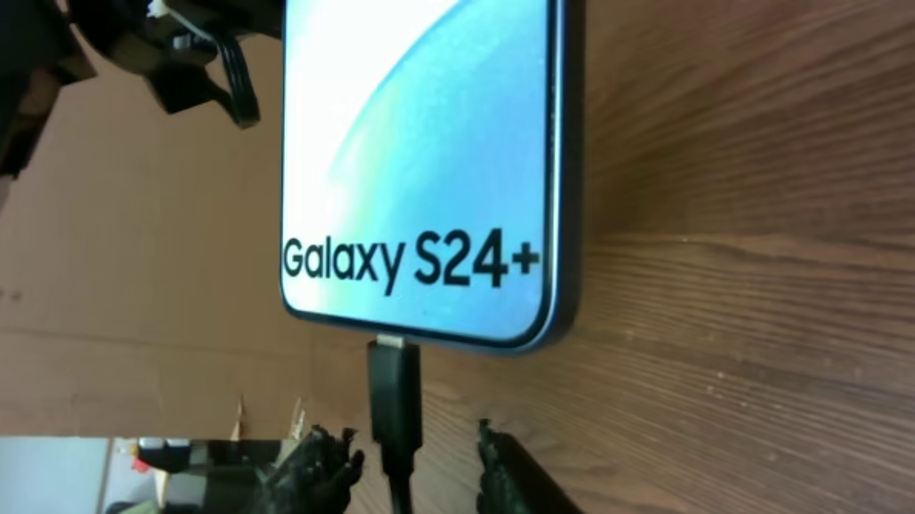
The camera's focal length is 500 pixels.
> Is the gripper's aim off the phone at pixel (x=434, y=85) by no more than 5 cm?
no
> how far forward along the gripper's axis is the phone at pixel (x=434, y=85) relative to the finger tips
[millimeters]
17 mm
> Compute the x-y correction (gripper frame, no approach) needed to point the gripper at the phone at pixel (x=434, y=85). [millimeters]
right: 2 mm / up: 65 mm
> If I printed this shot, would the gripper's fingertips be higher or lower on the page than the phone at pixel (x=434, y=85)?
lower
